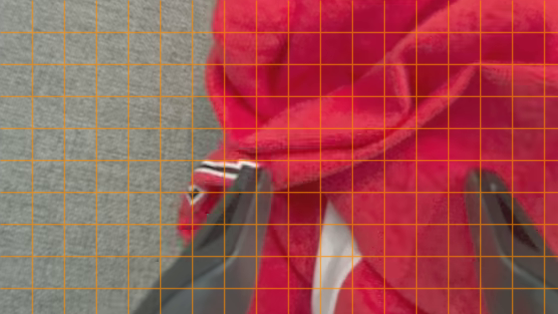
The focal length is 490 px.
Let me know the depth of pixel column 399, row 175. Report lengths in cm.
10.3 centimetres.
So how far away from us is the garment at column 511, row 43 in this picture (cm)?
8.3 centimetres.
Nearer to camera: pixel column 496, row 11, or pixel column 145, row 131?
Pixel column 496, row 11.
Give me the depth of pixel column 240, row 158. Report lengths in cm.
10.9 centimetres.
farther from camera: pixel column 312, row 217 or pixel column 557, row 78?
Pixel column 312, row 217.
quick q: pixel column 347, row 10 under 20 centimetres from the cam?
Yep.
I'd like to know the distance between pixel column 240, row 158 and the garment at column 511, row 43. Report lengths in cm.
6.0 centimetres.
